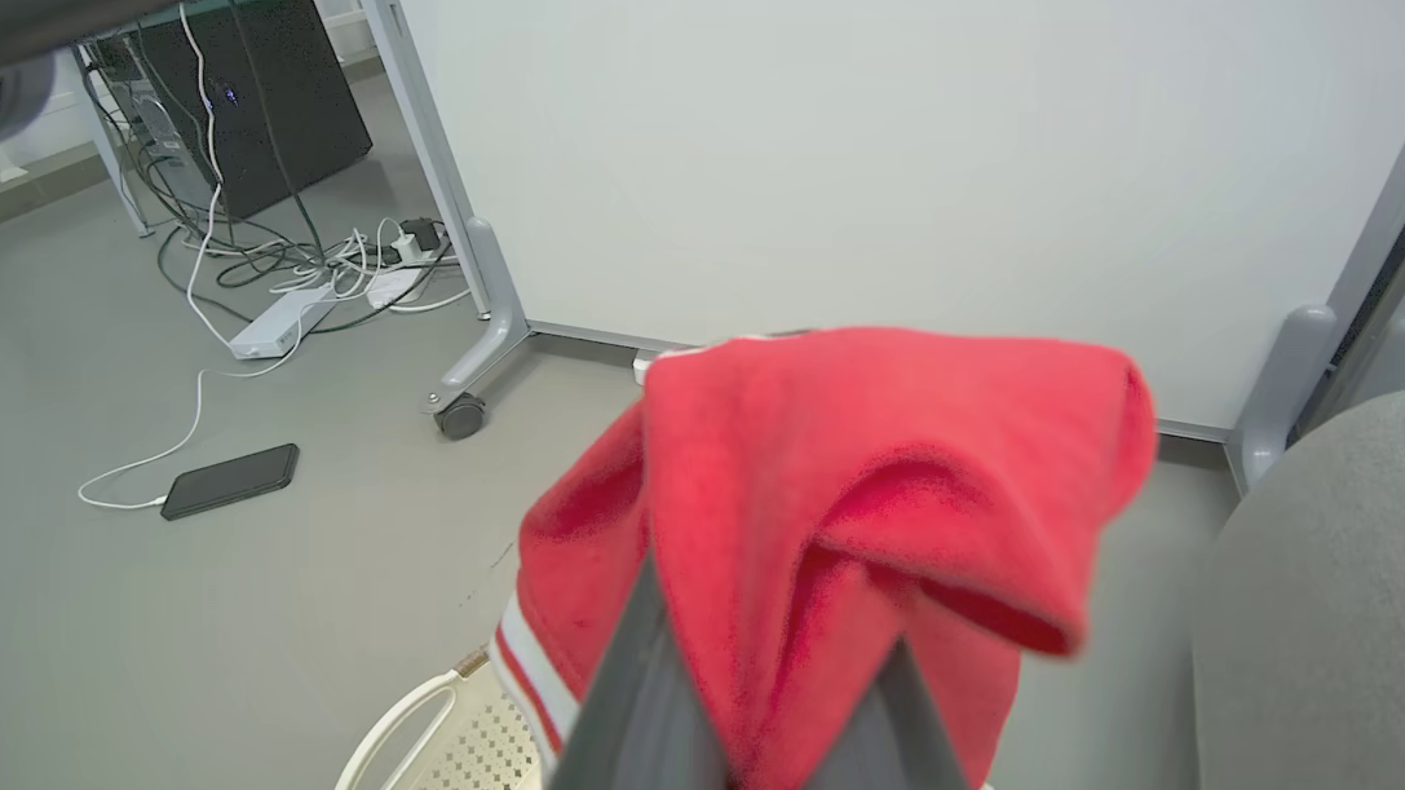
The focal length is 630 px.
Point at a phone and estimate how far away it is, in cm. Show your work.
Position in the image: (248, 476)
Edge pixels: (166, 499), (295, 463)
Apparent size = sqrt((295 - 166)^2 + (499 - 463)^2) = 134 px
Real size ≈ 17.2 cm
Distance from the camera = focal length * real size / apparent size = 630 * 17.2 / 134 = 80.9 cm
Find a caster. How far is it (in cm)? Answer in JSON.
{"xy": [462, 418], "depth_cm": 84.4}
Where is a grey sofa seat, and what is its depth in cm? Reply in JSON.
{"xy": [1397, 612], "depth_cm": 26.2}
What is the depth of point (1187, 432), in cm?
67.9
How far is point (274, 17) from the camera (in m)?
1.578
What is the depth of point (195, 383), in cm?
102.1
